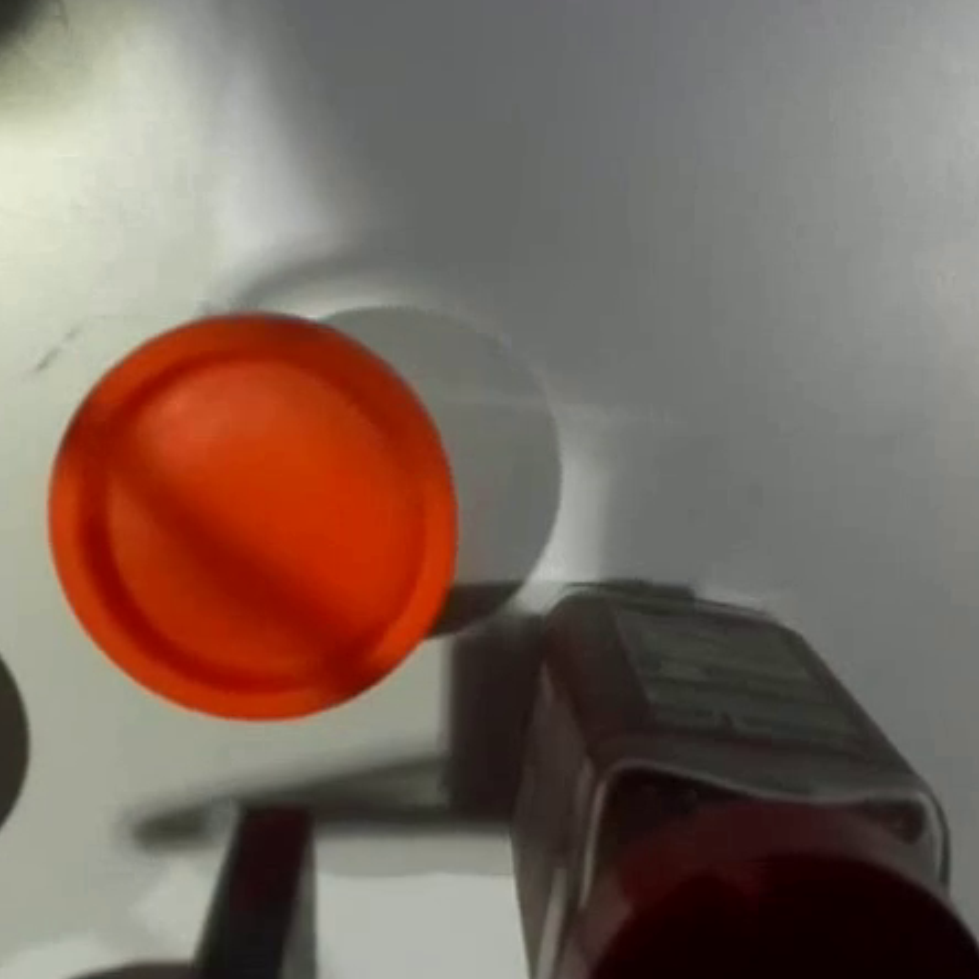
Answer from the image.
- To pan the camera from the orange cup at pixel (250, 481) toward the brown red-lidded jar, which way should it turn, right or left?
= right
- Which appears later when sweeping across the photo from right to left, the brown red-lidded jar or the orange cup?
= the orange cup
